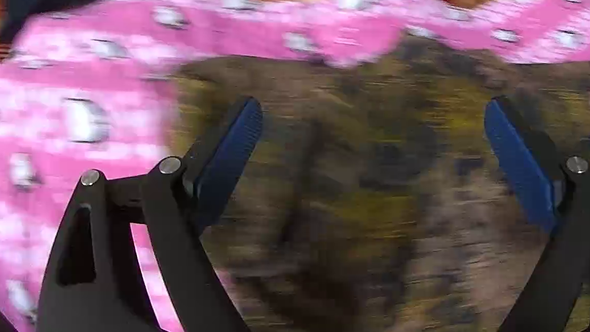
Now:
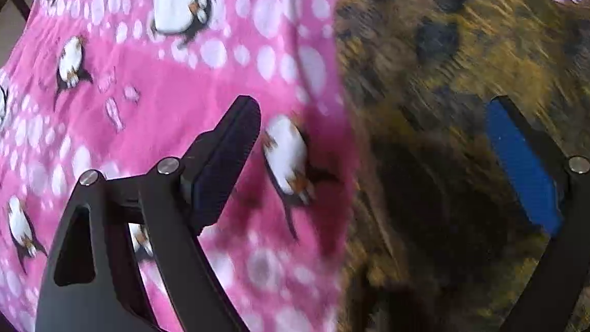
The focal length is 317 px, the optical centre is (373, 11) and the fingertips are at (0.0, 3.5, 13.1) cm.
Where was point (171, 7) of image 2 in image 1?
[81, 124]
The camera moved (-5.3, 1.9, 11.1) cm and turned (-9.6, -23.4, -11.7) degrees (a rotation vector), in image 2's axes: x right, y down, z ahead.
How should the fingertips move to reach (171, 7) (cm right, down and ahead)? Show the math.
In image 1: (81, 124)
Lens distortion: too large to triangulate
Estimated depth: about 16.5 cm
Right of the camera: about -12.3 cm
Down from the camera: about -0.2 cm
Offset = (right, down, depth) - fingertips = (-12.3, -0.2, 16.5) - (0.0, 3.5, 13.1) = (-12.3, -3.7, 3.4) cm
Would the fingertips close on that exact spot? no
